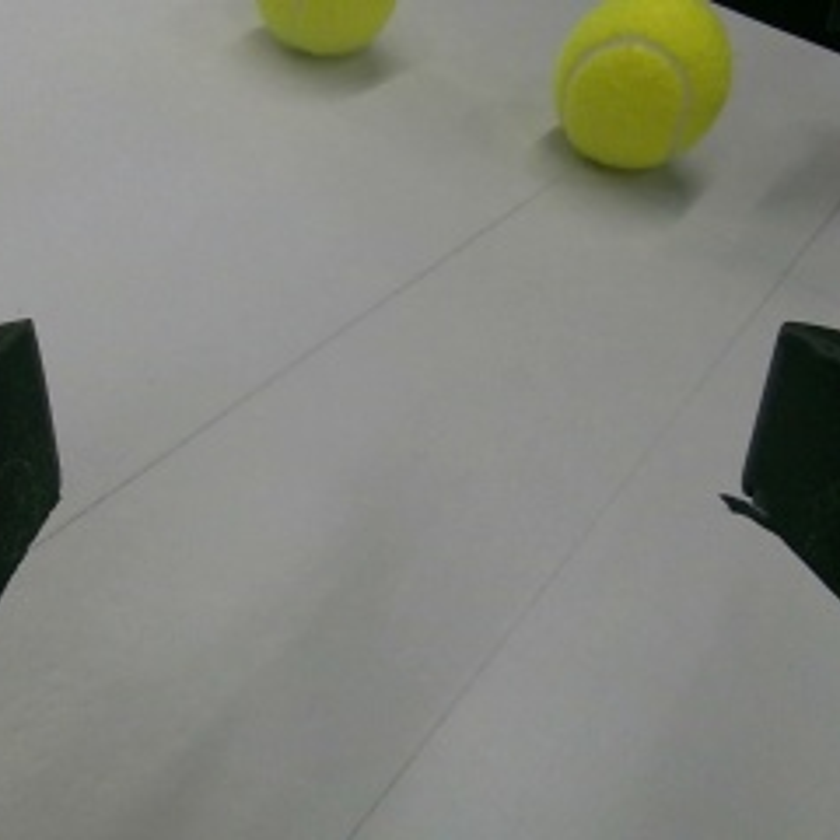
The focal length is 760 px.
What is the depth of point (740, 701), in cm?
17.3
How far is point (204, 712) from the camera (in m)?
0.153
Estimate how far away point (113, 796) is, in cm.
14.0
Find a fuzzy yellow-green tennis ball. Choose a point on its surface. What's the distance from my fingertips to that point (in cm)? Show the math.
Where the fingertips would meet: pixel (386, 387), depth: about 10.8 cm
Fuzzy yellow-green tennis ball: pixel (645, 57), depth: about 27.3 cm
Forward = object depth - fingertip depth = 27.3 - 10.8 = 16.5 cm
Right of the fingertips: about 10.1 cm
Down from the fingertips: about -12.7 cm
Straight-line distance = sqrt(forward^2 + right^2 + down^2) = sqrt(16.5^2 + 10.1^2 + (-12.7)^2) = 23.1 cm
